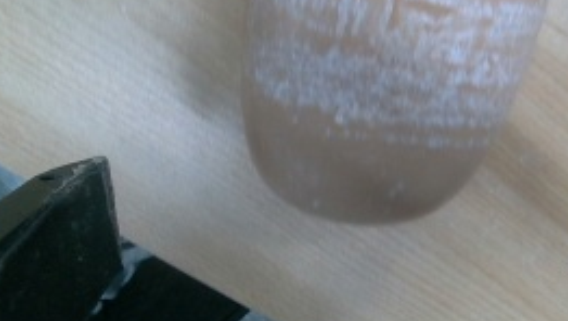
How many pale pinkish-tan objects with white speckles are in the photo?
One

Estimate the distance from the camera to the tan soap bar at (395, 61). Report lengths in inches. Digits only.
3.3

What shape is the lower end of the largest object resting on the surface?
Rounded

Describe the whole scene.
A pinkish-tan object with a rounded end and whitish flecks sits on a light wood-grain surface, cut off by the top of the photo. Dark gripper parts show in the lower left corner. The picture is somewhat blurry.

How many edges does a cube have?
Twelve

